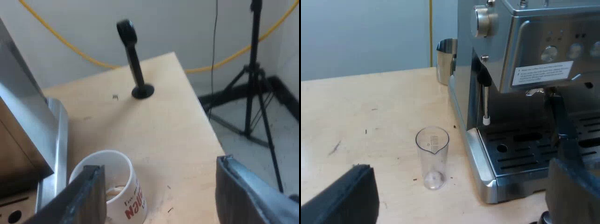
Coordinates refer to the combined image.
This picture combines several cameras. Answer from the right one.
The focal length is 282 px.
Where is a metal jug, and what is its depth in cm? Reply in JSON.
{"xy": [446, 60], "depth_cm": 66.9}
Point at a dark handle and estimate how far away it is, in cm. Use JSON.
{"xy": [561, 123], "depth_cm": 33.9}
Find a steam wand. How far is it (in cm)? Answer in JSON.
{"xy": [486, 100], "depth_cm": 47.2}
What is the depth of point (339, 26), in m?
0.989
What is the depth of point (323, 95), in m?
0.675
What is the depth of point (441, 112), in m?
0.641
